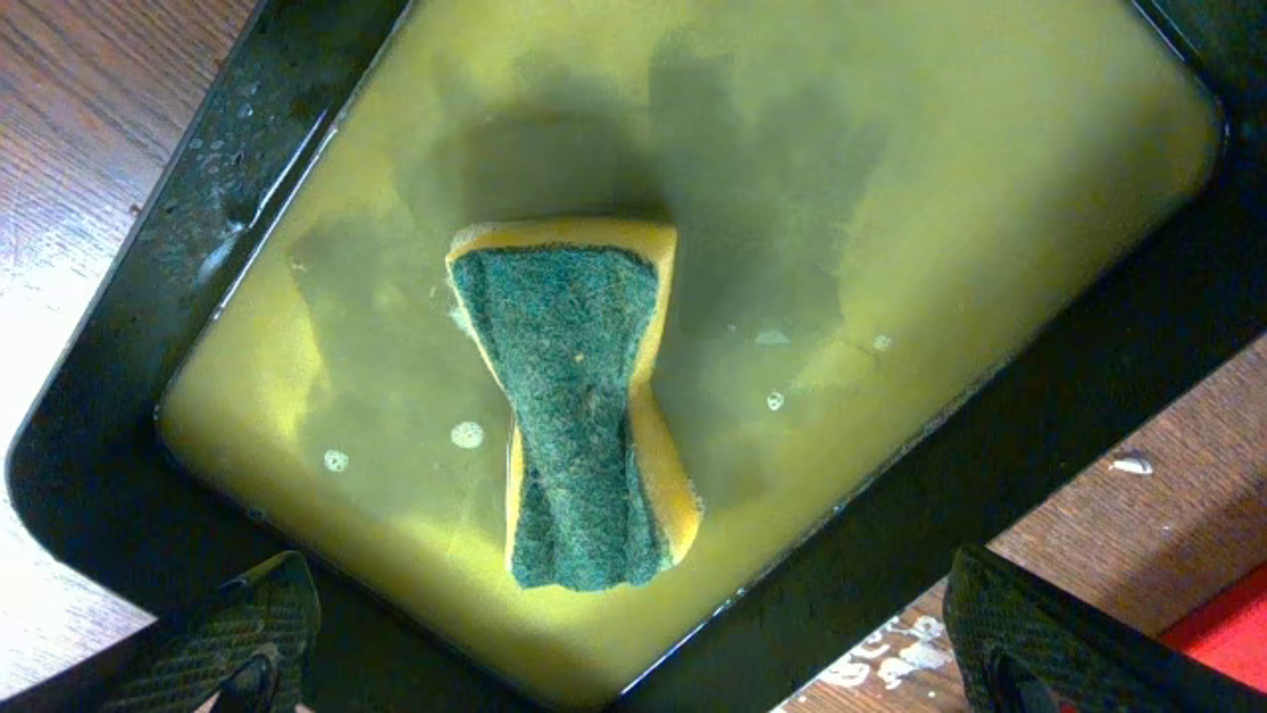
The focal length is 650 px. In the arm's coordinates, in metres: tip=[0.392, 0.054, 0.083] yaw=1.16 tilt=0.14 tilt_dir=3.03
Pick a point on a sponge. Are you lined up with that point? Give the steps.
Sponge: pixel (561, 280)
Spot straight below the gripper: (640, 429)
Gap right in the image ≈ -0.016 m
Gap up in the image ≈ 0.035 m
Image right, in the arm's axes = (cos(yaw), sin(yaw)) = (cos(1.16), sin(1.16)) = (0.399, 0.917)
Image up, in the arm's axes = (-sin(yaw), cos(yaw)) = (-0.917, 0.399)
Move = gap right × image right + gap up × image up = -0.016 × (0.399, 0.917) + 0.035 × (-0.917, 0.399) = (-0.038, -0.001) m
New position = tip + move = (0.392, 0.054) + (-0.038, -0.001) = (0.354, 0.053) m
Length of the move = √((-0.038)² + (-0.001)²) = 0.038 m
Lined up (within 0.02 m)? 0.038 ≥ 0.02, so no
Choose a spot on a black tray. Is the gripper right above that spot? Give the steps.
Black tray: pixel (125, 521)
Spot straight below the gripper: (640, 429)
Gap right in the image ≈ -0.138 m
Gap up in the image ≈ -0.036 m
Image right, in the arm's axes = (cos(yaw), sin(yaw)) = (cos(1.16), sin(1.16)) = (0.399, 0.917)
Image up, in the arm's axes = (-sin(yaw), cos(yaw)) = (-0.917, 0.399)
Move = gap right × image right + gap up × image up = -0.138 × (0.399, 0.917) + (-0.036) × (-0.917, 0.399) = (-0.022, -0.141) m
New position = tip + move = (0.392, 0.054) + (-0.022, -0.141) = (0.370, -0.087) m
Length of the move = √((-0.022)² + (-0.141)²) = 0.143 m
Lined up (within 0.02 m)? 0.143 ≥ 0.02, so no
